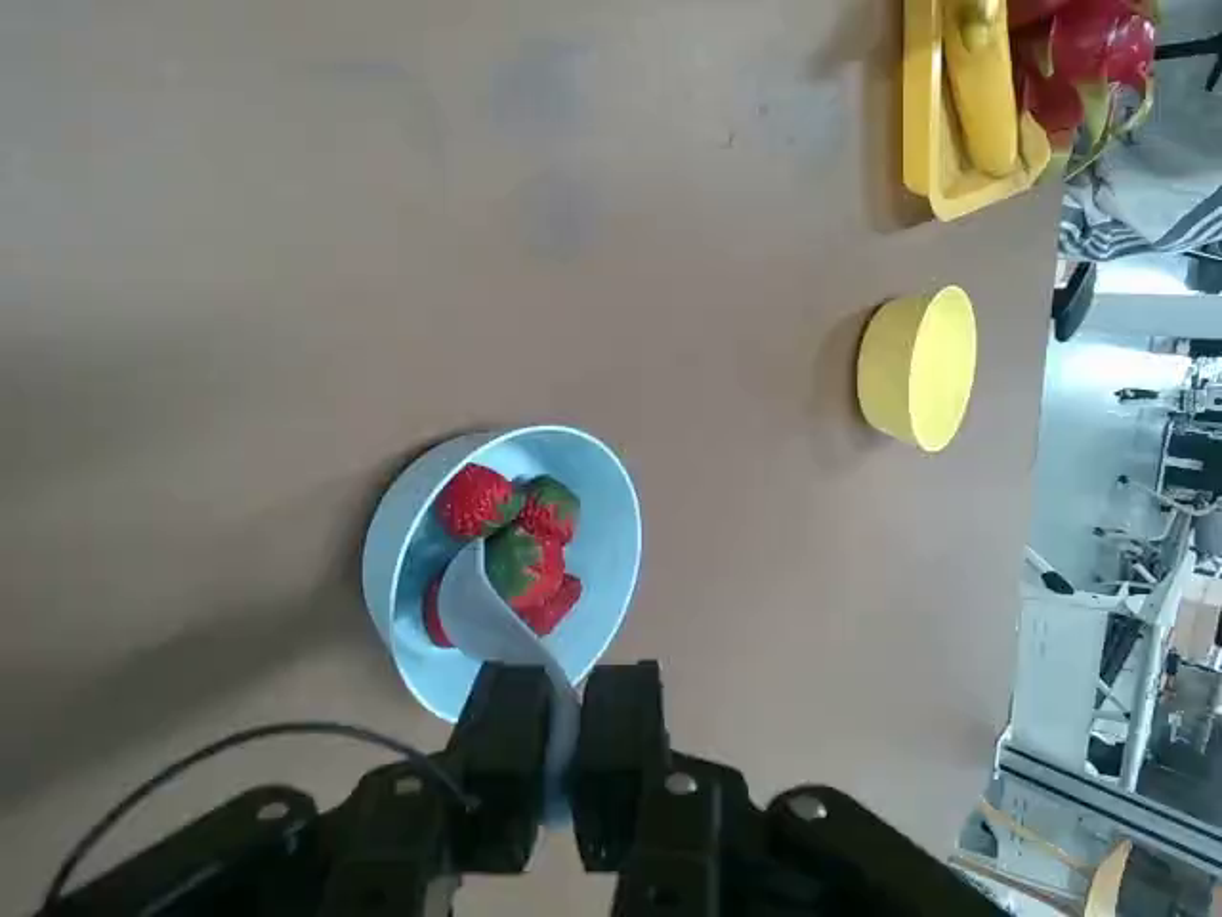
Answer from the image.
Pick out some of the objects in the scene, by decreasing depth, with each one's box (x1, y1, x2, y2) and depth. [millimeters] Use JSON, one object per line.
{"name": "red dragon fruit", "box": [1010, 0, 1155, 170], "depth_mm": 525}
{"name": "yellow tray", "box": [903, 0, 1050, 220], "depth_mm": 498}
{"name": "yellow cup", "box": [857, 287, 978, 453], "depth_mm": 490}
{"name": "yellow banana", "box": [943, 0, 1018, 178], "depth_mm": 429}
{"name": "red strawberry", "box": [519, 573, 582, 636], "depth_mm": 312}
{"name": "red strawberry", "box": [516, 476, 580, 544], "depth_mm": 305}
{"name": "red strawberry", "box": [422, 573, 454, 648], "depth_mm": 292}
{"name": "red strawberry", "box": [485, 523, 565, 611], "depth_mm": 290}
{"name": "red strawberry", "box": [435, 464, 523, 541], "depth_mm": 283}
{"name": "light blue bowl", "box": [363, 426, 642, 722], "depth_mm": 256}

